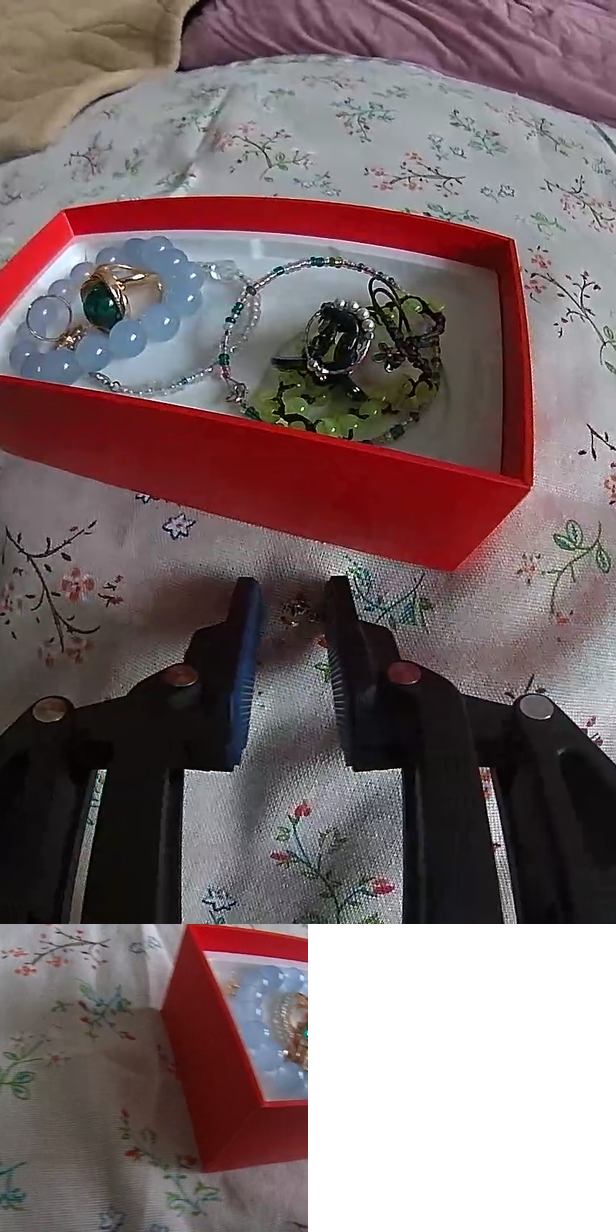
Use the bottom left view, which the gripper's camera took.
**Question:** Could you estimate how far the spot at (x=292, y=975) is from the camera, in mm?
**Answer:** The spot at (x=292, y=975) sits about 176mm away.

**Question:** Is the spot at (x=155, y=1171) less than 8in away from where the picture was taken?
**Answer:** Yes

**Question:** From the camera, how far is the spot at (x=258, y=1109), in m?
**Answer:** Estimated at 0.116m.

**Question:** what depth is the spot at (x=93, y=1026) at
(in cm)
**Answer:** Its depth is about 18.2cm.

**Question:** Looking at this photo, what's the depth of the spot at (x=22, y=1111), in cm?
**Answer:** About 14.9cm from the camera.

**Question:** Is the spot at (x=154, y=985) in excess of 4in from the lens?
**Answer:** Yes

